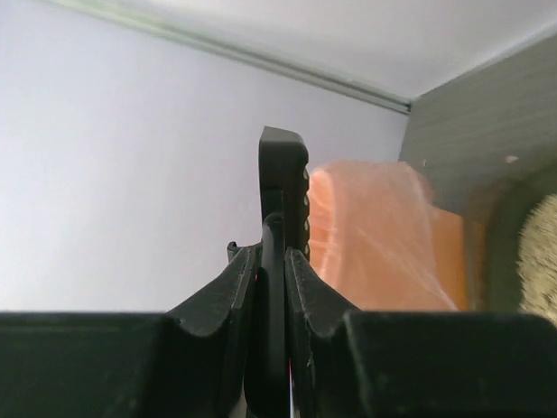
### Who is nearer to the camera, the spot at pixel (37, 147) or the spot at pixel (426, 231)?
spot at pixel (426, 231)

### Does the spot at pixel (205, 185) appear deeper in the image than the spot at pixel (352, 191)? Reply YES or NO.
YES

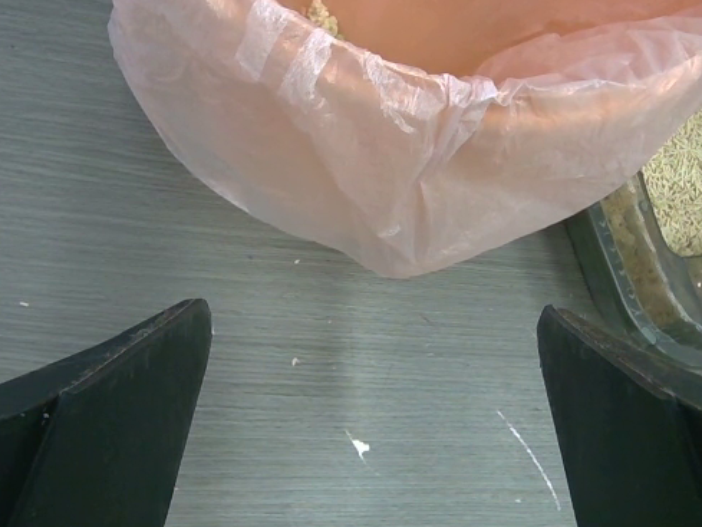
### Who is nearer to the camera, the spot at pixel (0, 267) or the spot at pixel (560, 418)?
spot at pixel (560, 418)

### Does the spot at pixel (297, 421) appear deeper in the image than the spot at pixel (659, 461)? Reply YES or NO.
YES

